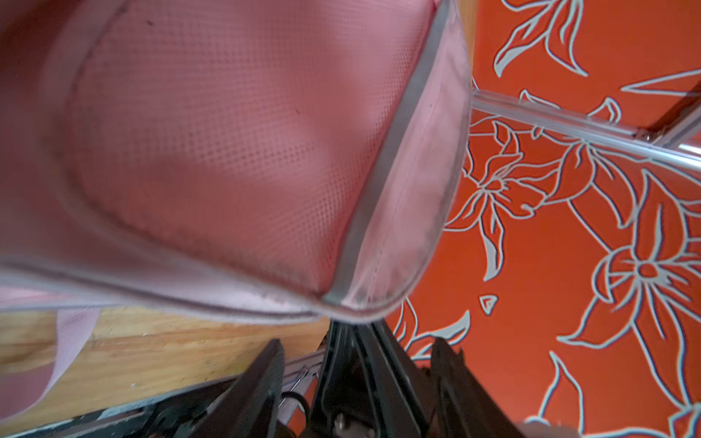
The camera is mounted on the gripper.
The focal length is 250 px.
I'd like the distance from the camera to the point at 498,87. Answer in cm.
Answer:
The camera is 62.5cm from the point at 498,87.
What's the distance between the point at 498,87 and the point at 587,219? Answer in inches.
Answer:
About 13.9in, straight-line.
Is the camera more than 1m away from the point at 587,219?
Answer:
No
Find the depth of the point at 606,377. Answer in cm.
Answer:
Roughly 43.5cm from the viewpoint.
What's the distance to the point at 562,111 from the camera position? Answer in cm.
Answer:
The depth is 57.7cm.
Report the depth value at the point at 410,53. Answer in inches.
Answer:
4.9in, roughly.
